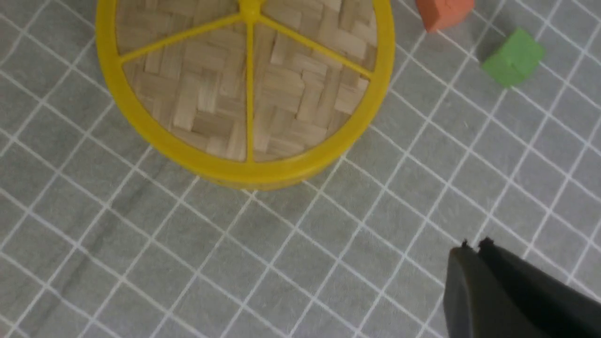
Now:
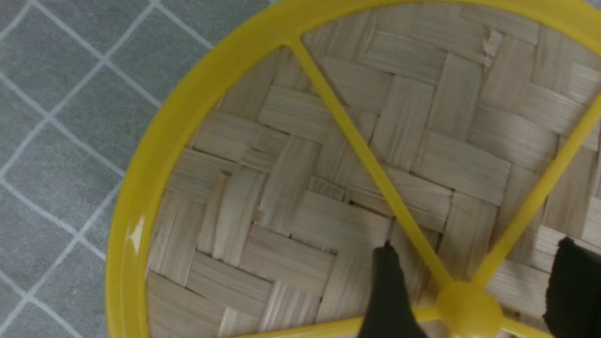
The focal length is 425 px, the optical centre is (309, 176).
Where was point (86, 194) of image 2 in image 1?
[77, 42]
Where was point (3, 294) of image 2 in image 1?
[26, 100]
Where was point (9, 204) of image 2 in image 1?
[30, 49]
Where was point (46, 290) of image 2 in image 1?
[54, 98]
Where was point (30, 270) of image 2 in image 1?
[43, 87]
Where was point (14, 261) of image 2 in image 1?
[33, 82]
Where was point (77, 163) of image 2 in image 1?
[72, 24]
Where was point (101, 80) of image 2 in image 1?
out of view
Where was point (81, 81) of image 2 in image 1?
out of view
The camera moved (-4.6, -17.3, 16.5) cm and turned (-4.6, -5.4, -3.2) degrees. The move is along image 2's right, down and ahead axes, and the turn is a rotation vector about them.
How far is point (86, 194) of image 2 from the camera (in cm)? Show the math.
Same point in image 1: (77, 42)
Lens distortion: small
Without the rotation = (77, 42) rotated by (4.6, 5.4, 3.2) degrees = (129, -1)
Shift in y = -1 − 194 = -195 px
Pixels from centre = -1 − 176 = -177 px
Depth = (focal length × move down − pixels from centre × move ahead) / shift = (425 × (-17.3) − (-177) × 16.5) / (-195) = (-7352.5 − (-2920.5)) / (-195) = -4432 / (-195) = 22.7 cm
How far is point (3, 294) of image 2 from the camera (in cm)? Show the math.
Same point in image 1: (26, 100)
Lens distortion: small
Without the rotation = (26, 100) rotated by (4.6, 5.4, 3.2) degrees = (81, 55)
Shift in y = 55 − 294 = -239 px
Pixels from centre = 55 − 176 = -121 px
Depth = (focal length × move down − pixels from centre × move ahead) / shift = (425 × (-17.3) − (-121) × 16.5) / (-239) = (-7352.5 − (-1996.5)) / (-239) = -5356 / (-239) = 22.4 cm
